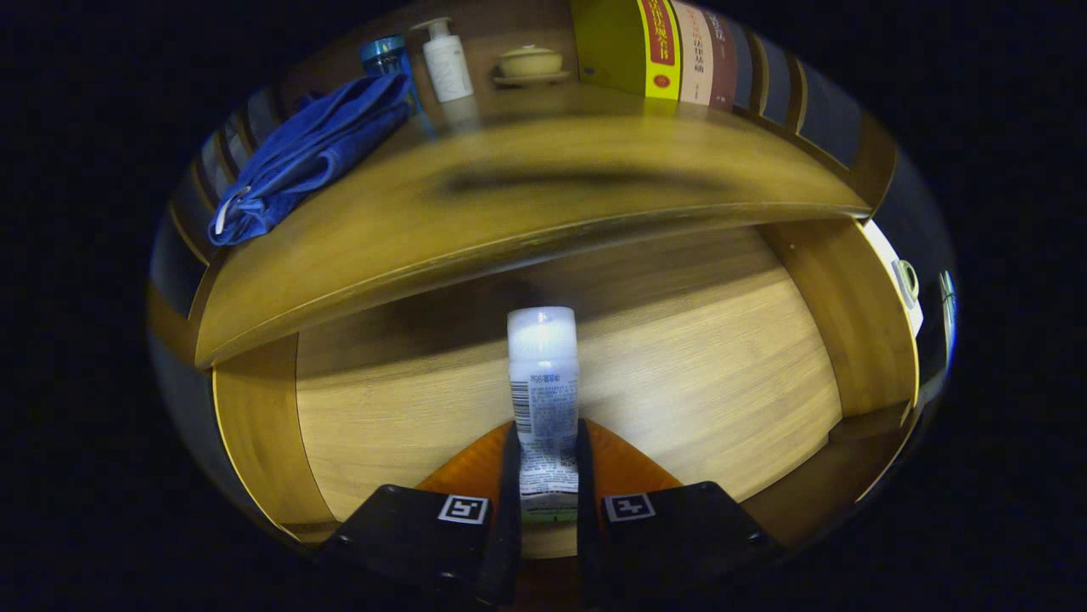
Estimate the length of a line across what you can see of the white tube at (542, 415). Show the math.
Real size ≈ 2.7 cm
Opposite edges: (515, 416), (579, 414)
Size in pixels = sqrt((579 - 515)^2 + (416 - 414)^2) = 64 px
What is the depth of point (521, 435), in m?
0.111
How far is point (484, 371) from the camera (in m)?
0.150
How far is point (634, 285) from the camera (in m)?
0.162
